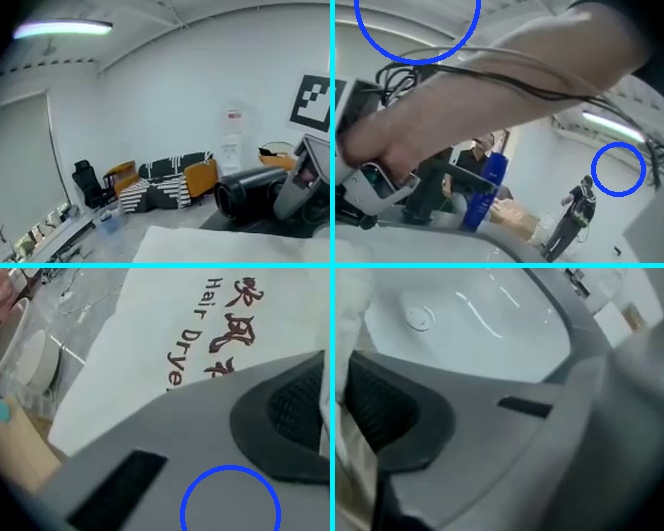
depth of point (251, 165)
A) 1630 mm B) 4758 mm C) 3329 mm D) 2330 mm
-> D
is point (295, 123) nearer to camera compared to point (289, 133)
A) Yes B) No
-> A
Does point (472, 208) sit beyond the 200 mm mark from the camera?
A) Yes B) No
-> A
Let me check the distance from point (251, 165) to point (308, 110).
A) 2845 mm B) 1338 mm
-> A
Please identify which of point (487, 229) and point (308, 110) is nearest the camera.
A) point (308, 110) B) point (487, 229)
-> A
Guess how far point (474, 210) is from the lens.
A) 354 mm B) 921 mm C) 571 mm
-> A
